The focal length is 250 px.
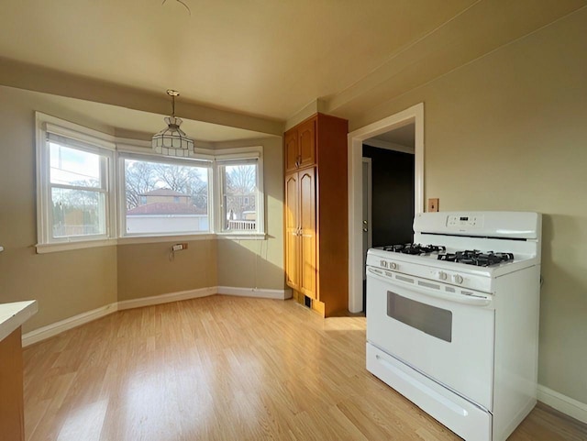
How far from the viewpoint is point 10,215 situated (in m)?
2.23

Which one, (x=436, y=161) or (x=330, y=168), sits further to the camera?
(x=330, y=168)

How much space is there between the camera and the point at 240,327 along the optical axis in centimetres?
265

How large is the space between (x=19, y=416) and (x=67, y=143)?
110 inches

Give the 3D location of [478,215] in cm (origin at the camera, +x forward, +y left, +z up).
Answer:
(174, -131, 3)

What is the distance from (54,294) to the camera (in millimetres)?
2531

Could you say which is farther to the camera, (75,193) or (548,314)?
(75,193)

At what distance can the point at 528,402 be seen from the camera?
4.83ft

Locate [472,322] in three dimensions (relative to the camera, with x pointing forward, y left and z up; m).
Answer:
(1.24, -0.90, -0.51)

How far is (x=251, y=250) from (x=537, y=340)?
3.07 meters

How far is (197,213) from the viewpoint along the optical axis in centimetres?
373

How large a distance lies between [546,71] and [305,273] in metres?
2.65

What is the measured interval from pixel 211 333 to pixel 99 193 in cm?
220

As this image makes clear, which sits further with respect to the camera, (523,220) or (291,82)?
(291,82)

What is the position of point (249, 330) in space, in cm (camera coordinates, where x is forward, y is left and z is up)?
(259, 47, -116)

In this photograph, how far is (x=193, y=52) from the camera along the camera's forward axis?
198cm

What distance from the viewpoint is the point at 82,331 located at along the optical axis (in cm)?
260

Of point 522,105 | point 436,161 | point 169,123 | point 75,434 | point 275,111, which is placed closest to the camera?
point 75,434

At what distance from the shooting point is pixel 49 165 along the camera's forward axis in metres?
2.54

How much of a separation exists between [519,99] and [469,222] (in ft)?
2.85

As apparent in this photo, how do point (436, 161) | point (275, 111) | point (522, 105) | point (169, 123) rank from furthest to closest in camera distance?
point (275, 111), point (169, 123), point (436, 161), point (522, 105)

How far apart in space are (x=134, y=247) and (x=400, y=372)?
333cm

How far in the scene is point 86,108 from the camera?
2.55 m
